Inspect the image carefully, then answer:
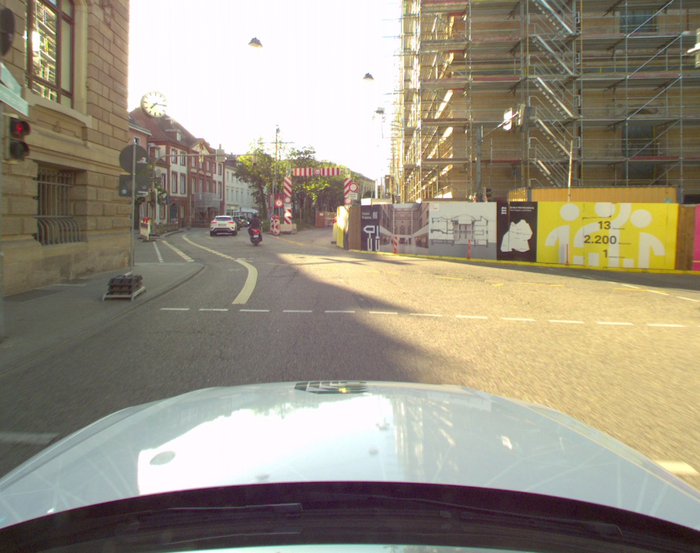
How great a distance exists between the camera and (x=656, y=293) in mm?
9791

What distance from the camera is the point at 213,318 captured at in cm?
672

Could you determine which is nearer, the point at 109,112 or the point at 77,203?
the point at 77,203

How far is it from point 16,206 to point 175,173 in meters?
51.6

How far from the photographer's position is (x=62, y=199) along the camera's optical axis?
10.6 meters

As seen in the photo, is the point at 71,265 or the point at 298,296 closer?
the point at 298,296

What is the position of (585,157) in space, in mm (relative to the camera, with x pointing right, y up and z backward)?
(11526, 5830, -21831)

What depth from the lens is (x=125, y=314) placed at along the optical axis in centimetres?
700

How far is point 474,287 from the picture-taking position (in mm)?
9939

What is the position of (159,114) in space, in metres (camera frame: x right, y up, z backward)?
(-6.34, 5.28, -13.62)

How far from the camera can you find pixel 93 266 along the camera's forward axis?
439 inches

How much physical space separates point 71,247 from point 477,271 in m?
10.4

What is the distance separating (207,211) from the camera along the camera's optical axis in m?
64.9

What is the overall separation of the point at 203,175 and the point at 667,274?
60813 millimetres

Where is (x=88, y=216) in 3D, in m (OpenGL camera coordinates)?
(-6.82, 1.53, -10.96)

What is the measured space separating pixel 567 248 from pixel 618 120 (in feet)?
40.8

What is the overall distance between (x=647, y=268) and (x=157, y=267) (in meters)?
14.7

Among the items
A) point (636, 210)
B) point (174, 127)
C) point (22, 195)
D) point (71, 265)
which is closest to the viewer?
point (22, 195)

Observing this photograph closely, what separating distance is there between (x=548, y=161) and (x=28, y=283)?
75.8ft

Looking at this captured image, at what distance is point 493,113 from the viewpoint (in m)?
23.4

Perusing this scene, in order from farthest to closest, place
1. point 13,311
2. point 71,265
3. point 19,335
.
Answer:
point 71,265, point 13,311, point 19,335

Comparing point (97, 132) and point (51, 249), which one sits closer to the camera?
point (51, 249)

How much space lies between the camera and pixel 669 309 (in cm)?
799
